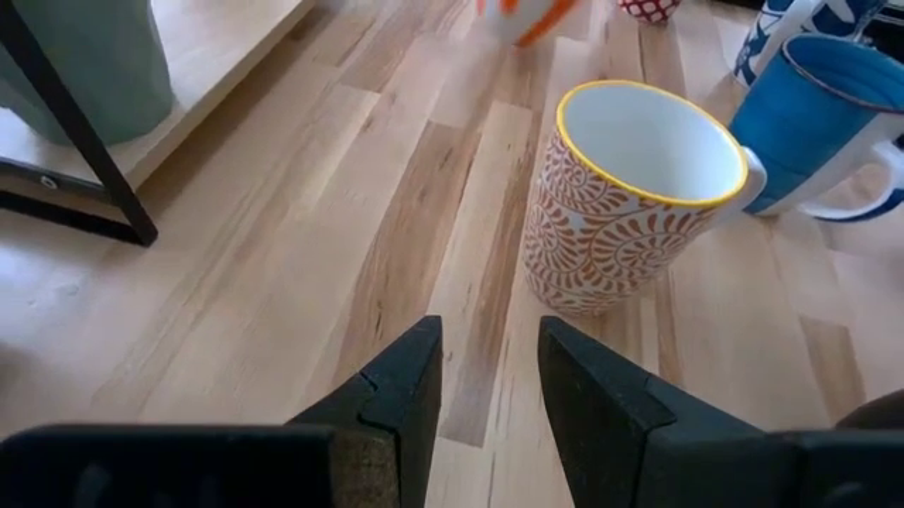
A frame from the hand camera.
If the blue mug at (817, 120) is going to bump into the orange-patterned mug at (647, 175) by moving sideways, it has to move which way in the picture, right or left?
left
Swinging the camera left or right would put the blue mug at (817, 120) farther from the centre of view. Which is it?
left
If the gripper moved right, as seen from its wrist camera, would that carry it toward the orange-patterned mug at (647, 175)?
yes
